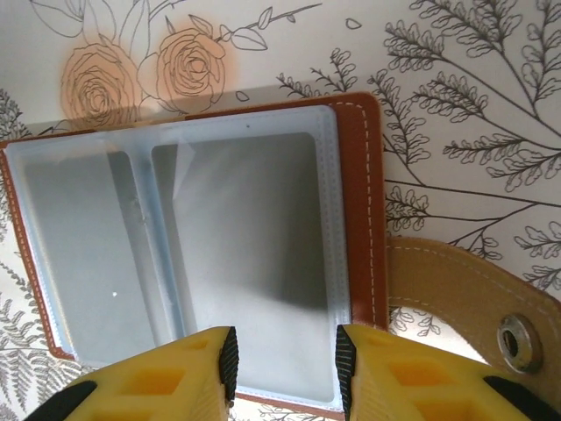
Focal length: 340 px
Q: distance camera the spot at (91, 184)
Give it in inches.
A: Roughly 4.8 in
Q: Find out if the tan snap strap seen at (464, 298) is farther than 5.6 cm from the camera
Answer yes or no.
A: Yes
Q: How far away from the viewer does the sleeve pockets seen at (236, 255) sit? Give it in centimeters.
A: Roughly 10.9 cm
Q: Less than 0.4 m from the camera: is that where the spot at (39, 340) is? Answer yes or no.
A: Yes
